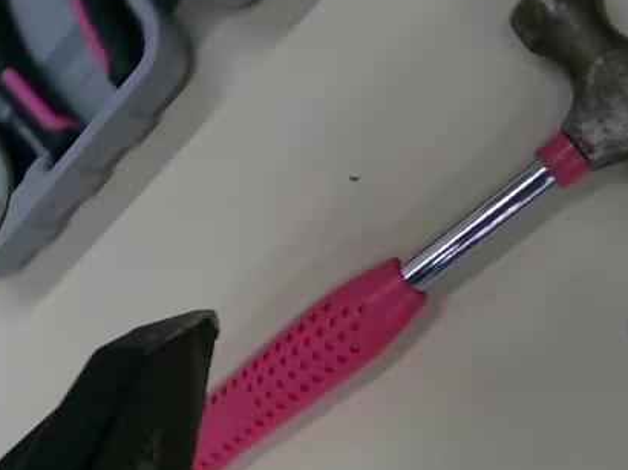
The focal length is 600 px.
**Depth of pixel <103, 153> from the viewer?
a. 116 mm
b. 189 mm
c. 71 mm**
b. 189 mm

**Depth of pixel <402, 285> from the viewer?
a. 152 mm
b. 77 mm
c. 39 mm**
a. 152 mm

**Depth of pixel <448, 83> from the viewer?
a. 155 mm
b. 322 mm**
a. 155 mm

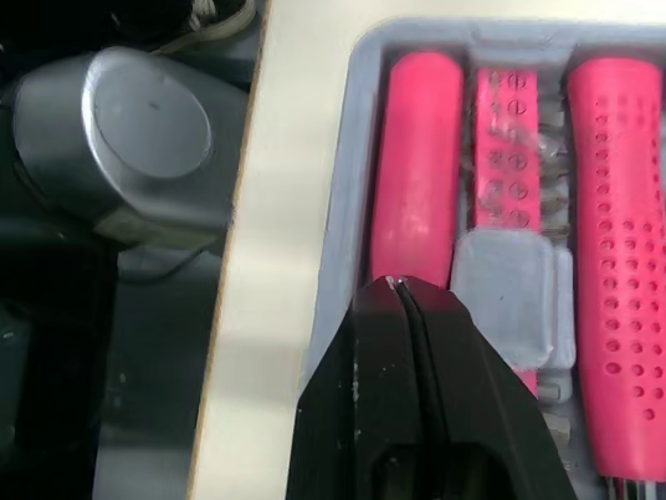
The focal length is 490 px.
**Depth of pixel <323, 378> from the viewer?
a. 145 mm
b. 67 mm**
b. 67 mm

**Depth of pixel <225, 389> from the viewer?
a. 133 mm
b. 62 mm
c. 286 mm
d. 29 mm**
a. 133 mm

**Depth of pixel <329, 402> from the viewer?
a. 35 mm
b. 63 mm**
b. 63 mm

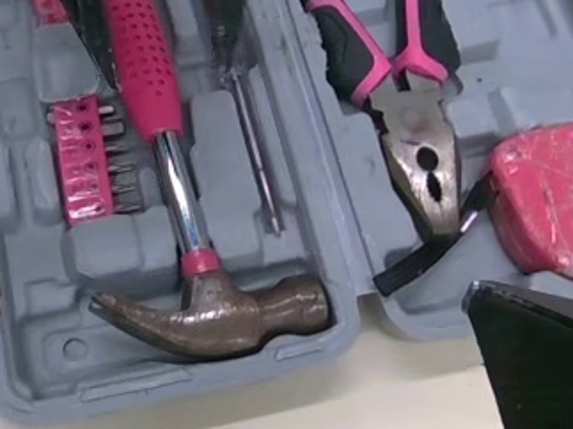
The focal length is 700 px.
**Depth of pixel <416, 254> from the viewer?
a. 235 mm
b. 481 mm
c. 2019 mm
d. 985 mm**
a. 235 mm

**Depth of pixel <543, 110> from the viewer?
a. 409 mm
b. 996 mm
c. 262 mm
d. 638 mm**
c. 262 mm

**Depth of pixel <549, 15> from the viewer?
a. 292 mm
b. 156 mm
c. 83 mm
d. 548 mm**
a. 292 mm

